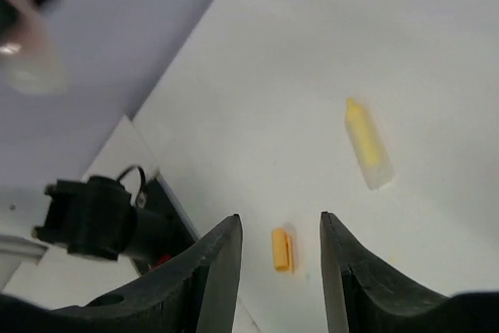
left or right to line up w/ the yellow marker at (369, 149)?
=> right
Please report the distance between the lens and the yellow marker at (369, 149). Report lengths in meters. Just the number.
=> 0.365
